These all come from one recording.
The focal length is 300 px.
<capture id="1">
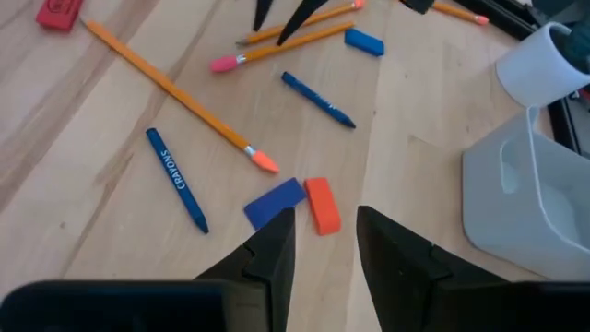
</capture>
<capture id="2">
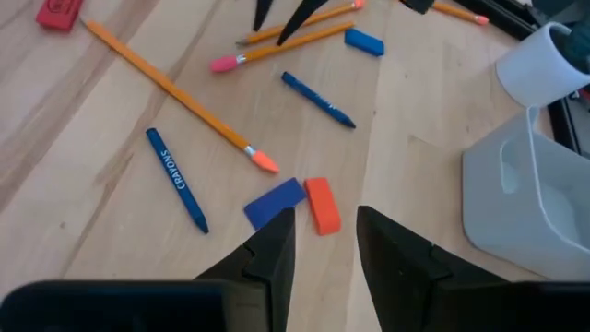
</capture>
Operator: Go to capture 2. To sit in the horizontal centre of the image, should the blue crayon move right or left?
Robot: Right
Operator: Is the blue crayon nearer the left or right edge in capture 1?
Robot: Left
